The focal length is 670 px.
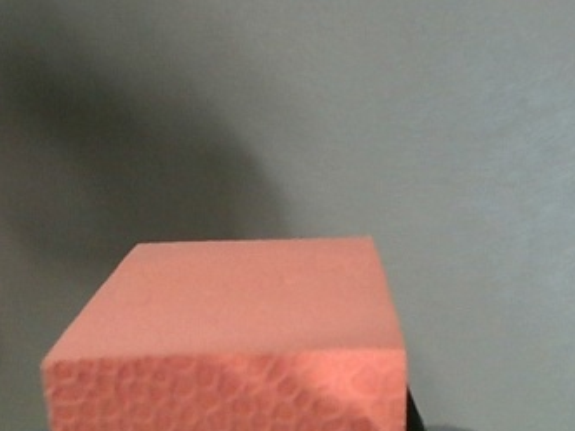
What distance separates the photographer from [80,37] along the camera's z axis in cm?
26.2

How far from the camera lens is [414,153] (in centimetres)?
25.4

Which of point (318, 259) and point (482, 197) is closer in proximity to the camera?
point (318, 259)

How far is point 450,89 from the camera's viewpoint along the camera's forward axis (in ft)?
0.817

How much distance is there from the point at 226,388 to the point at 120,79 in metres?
0.182

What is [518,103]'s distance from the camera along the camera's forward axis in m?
0.247

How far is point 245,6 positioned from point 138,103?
5.7cm

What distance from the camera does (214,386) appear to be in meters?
0.109

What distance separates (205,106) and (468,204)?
107 millimetres

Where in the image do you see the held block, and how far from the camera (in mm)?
[230, 391], 109 mm

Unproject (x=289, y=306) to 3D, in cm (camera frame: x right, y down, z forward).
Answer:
(0.0, 1.6, 12.6)

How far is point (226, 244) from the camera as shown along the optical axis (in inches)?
6.49

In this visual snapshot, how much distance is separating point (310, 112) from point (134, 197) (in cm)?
7.7

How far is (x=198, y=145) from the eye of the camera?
0.861 feet

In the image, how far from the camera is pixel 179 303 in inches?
5.09

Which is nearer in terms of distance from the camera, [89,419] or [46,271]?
[89,419]

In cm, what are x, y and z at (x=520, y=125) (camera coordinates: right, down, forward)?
(8.7, -3.4, 24.8)

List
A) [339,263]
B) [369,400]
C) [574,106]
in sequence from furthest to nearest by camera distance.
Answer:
[574,106] → [339,263] → [369,400]
